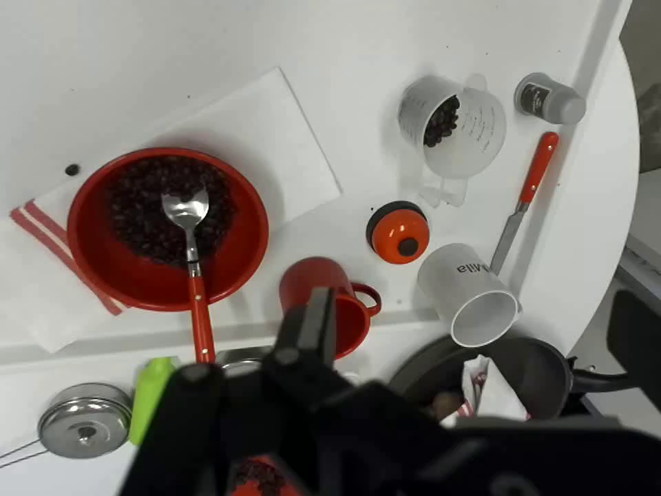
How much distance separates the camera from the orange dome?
53.3 centimetres.
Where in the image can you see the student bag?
Not in view.
